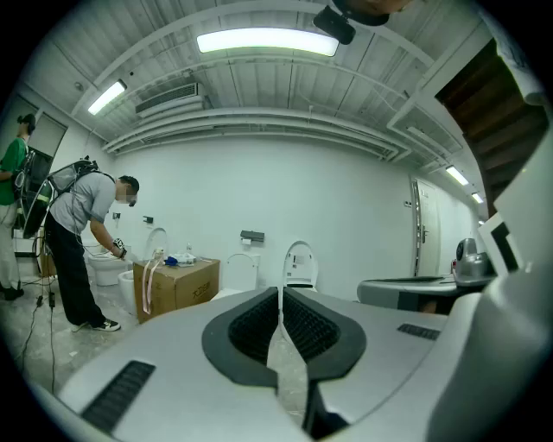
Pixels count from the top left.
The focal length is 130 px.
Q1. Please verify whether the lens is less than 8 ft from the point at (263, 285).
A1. Yes

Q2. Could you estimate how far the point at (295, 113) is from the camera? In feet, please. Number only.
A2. 4.4

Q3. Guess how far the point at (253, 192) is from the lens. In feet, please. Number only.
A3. 5.4

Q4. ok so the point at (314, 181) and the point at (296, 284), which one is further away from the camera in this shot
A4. point at (314, 181)

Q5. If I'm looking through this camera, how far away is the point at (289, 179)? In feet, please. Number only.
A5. 5.5

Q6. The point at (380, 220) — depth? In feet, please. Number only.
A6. 5.5

